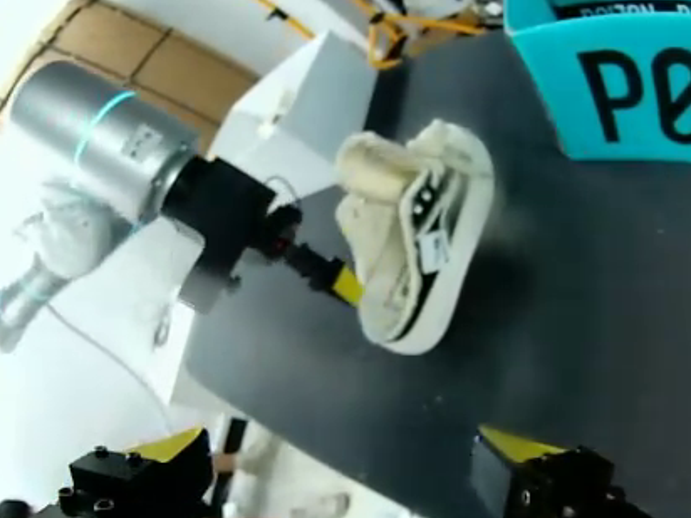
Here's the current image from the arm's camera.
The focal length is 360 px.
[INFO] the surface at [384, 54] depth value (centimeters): 208.0
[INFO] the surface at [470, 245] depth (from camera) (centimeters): 33.6
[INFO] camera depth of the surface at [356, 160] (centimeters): 33.6
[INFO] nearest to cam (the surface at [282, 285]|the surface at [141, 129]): surface at [141, 129]
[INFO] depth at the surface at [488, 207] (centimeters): 34.7
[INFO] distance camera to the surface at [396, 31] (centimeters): 201.9
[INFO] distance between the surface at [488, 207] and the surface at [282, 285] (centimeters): 34.7
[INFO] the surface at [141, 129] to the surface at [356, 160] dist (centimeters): 19.6
